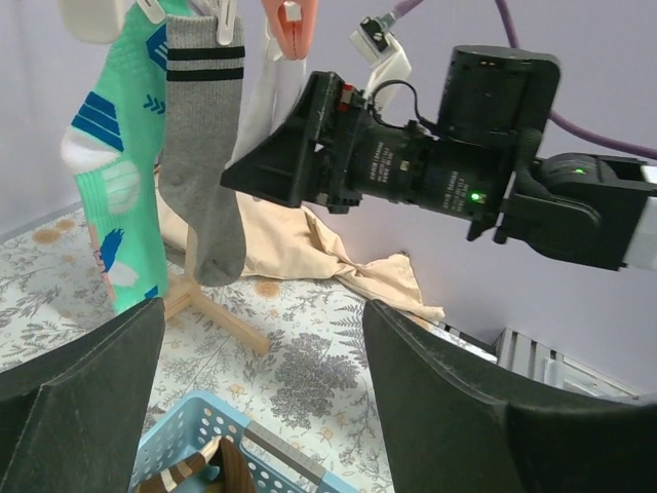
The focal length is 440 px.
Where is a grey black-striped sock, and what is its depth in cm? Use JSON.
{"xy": [206, 64], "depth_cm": 33.4}
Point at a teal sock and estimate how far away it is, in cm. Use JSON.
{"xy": [113, 138], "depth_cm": 40.8}
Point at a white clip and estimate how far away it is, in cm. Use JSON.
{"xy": [225, 40], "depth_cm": 32.7}
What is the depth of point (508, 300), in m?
0.699
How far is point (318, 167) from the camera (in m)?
0.344
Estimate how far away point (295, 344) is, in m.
0.606
